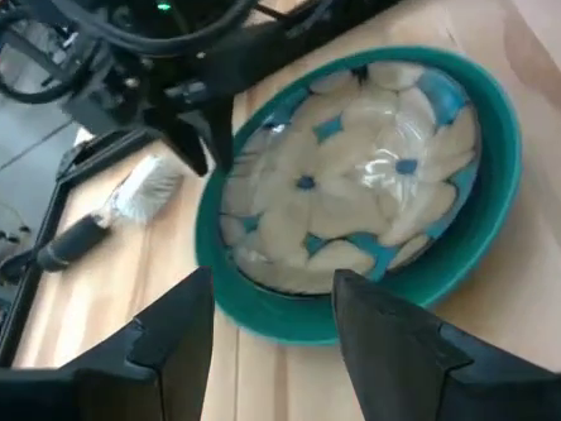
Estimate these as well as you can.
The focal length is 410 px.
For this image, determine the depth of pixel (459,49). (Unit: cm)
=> It's about 35.3 centimetres away.
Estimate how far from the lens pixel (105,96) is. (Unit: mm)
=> The depth is 243 millimetres.
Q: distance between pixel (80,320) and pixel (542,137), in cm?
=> That's roughly 46.8 centimetres.
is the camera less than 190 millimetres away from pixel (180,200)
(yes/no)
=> no
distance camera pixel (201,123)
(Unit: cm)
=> 30.4 centimetres from the camera.
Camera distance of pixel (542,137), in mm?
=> Estimated at 279 millimetres.
